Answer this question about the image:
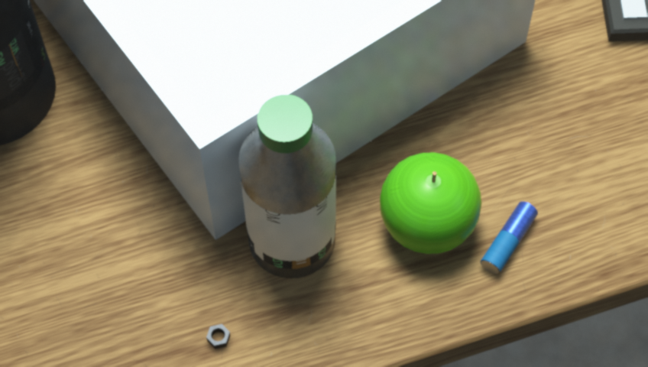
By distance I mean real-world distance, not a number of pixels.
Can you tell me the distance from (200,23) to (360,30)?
18.1 cm

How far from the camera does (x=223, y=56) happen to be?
93.8 centimetres

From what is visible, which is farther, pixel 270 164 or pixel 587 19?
pixel 587 19

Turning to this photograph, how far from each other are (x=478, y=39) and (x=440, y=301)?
6.93 inches

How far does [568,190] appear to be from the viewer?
89.1 cm

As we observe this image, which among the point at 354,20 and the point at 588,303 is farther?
the point at 354,20

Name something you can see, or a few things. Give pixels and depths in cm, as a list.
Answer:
- battery [509, 238]: 85.9 cm

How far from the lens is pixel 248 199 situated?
792 mm

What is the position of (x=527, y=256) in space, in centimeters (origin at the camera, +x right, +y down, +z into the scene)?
(13.0, 4.7, 86.9)

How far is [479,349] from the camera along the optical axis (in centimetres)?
86.2

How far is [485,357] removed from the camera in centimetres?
179.9

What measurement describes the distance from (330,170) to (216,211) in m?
0.102

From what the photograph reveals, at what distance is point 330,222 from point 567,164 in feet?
0.585

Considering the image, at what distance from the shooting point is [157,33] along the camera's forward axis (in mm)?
947

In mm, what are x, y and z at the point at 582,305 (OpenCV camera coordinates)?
(163, 77, 855)

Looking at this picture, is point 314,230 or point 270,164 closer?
point 270,164

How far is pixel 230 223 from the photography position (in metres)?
0.870

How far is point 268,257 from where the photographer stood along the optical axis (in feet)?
2.763
